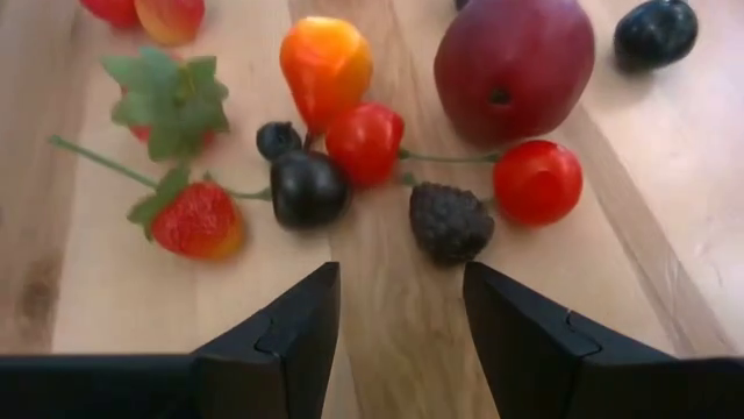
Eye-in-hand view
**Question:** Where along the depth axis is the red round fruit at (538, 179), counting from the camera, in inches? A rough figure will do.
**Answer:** 4in

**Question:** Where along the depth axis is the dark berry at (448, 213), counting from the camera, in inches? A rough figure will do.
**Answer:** 4in

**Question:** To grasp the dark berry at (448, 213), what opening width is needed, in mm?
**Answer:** 24mm

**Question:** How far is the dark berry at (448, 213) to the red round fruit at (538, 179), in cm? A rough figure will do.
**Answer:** 3cm

